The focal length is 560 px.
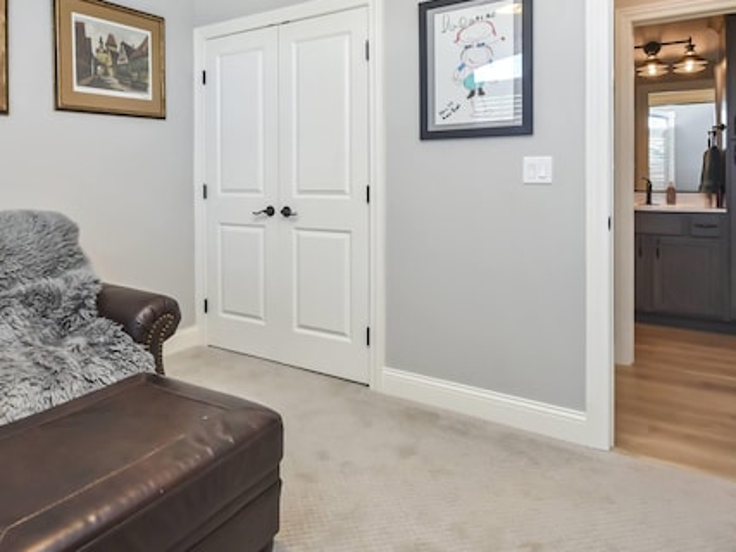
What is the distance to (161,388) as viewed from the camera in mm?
1754

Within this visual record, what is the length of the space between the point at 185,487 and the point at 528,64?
2.12 metres

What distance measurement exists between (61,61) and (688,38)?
15.6 feet

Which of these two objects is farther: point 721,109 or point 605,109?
point 721,109

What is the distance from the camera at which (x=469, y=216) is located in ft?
8.77

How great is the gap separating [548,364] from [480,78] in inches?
51.4

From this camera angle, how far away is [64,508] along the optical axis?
1.10 m

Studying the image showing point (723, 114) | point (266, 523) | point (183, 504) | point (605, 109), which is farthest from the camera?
point (723, 114)

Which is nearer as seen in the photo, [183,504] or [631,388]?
[183,504]

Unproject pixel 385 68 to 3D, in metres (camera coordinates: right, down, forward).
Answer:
(0.08, -1.05, 2.81)

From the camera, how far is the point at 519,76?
8.11 ft

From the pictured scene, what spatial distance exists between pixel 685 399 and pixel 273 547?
234 centimetres

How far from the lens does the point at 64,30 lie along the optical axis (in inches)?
106

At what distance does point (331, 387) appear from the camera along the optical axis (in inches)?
120

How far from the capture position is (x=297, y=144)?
10.3 feet

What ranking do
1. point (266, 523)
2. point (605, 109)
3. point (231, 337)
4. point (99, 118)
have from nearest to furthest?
point (266, 523), point (605, 109), point (99, 118), point (231, 337)

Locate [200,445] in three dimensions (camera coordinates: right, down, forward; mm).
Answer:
(-414, 416, 1381)

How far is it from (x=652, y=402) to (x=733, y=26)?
2895 millimetres

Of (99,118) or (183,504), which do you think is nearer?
(183,504)

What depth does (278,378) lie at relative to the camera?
316cm

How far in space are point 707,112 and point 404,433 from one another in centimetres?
433

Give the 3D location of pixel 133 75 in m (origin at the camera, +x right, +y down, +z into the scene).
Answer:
(-1.35, -1.16, 3.08)

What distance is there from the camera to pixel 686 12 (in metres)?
3.14
